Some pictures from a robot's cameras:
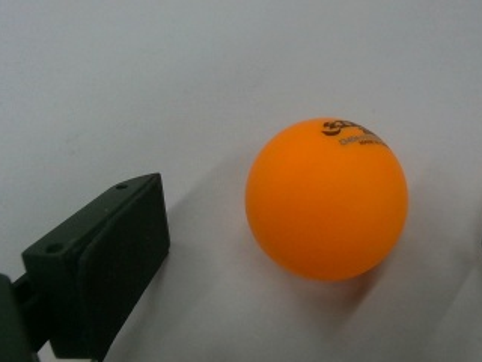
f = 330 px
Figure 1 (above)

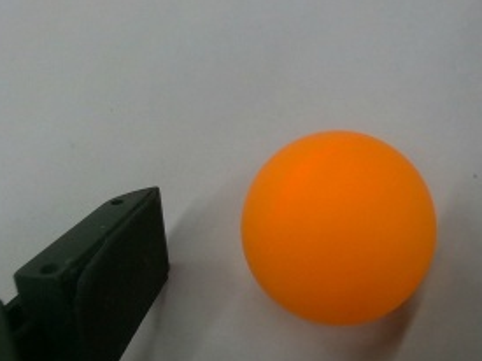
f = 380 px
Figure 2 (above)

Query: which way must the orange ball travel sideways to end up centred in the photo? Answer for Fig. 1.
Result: left
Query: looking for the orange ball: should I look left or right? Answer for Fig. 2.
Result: right
